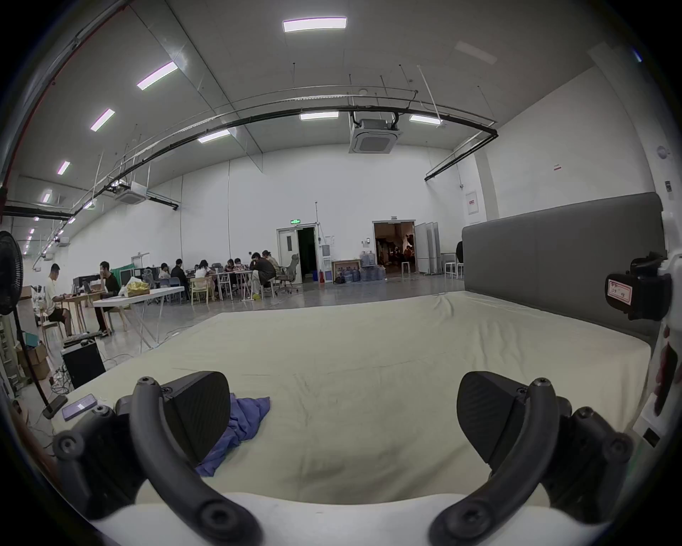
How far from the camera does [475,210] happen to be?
671.3cm

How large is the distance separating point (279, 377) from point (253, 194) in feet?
25.442

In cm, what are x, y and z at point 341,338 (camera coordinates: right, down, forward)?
(0.2, 27.1, 82.4)

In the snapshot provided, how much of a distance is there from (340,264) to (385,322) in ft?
19.270

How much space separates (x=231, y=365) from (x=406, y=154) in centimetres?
883.3

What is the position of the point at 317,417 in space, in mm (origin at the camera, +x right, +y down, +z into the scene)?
(-51, 311, 364)

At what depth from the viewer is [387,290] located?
15.670 ft

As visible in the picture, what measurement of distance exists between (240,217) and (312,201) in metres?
2.794

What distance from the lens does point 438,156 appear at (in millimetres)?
7101

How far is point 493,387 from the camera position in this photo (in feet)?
0.403

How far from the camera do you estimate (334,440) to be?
294 millimetres

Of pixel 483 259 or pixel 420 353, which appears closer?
pixel 420 353

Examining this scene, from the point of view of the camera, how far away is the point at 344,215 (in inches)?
280.58

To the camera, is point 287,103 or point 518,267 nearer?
point 518,267

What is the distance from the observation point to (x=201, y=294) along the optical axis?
4700 mm

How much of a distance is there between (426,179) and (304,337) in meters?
8.260

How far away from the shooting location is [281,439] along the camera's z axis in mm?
297

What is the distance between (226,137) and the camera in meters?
5.103

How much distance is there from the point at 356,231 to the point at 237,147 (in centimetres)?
553.9

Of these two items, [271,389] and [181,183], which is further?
[181,183]

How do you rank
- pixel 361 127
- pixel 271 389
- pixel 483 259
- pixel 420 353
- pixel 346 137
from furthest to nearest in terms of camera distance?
pixel 346 137, pixel 361 127, pixel 483 259, pixel 420 353, pixel 271 389

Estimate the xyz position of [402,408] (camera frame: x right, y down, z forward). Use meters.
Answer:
(0.133, 0.295, 0.365)

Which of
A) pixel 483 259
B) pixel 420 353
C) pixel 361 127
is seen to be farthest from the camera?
pixel 361 127
